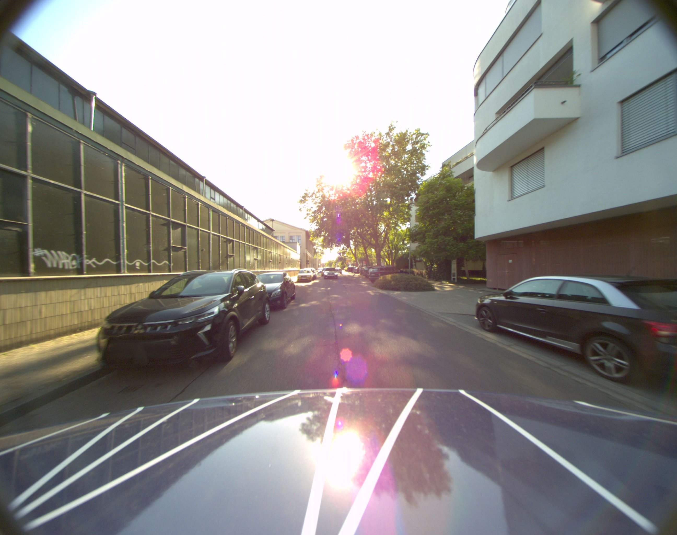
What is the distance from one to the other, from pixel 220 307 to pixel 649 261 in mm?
11866

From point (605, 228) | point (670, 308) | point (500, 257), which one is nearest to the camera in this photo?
point (670, 308)

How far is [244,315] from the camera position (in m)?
4.96

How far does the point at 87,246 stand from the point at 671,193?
13.8m

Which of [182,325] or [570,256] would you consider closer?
[182,325]

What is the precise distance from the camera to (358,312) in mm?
8951

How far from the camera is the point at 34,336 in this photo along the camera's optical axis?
4463 millimetres

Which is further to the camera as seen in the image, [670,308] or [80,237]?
[80,237]

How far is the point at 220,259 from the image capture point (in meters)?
12.5

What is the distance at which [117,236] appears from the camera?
20.9ft

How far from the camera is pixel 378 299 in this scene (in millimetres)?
12742

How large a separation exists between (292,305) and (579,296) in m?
9.21

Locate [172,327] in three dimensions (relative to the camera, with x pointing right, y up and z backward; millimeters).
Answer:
(-2334, -798, -3321)

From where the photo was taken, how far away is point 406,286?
15.8m

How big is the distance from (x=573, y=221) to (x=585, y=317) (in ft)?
20.9

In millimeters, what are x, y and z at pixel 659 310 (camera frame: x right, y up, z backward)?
(4185, -526, -3113)

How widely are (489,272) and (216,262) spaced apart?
621 inches

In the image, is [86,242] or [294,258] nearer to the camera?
[86,242]

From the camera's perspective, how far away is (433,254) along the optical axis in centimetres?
1873

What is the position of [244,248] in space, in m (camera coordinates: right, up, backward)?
(-6.50, 1.50, -16.22)

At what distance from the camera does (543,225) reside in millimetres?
9104

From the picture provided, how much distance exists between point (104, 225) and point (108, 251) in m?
0.64

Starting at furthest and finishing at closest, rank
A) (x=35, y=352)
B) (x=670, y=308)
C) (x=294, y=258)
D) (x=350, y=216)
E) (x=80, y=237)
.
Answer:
(x=294, y=258) > (x=350, y=216) > (x=80, y=237) > (x=35, y=352) > (x=670, y=308)
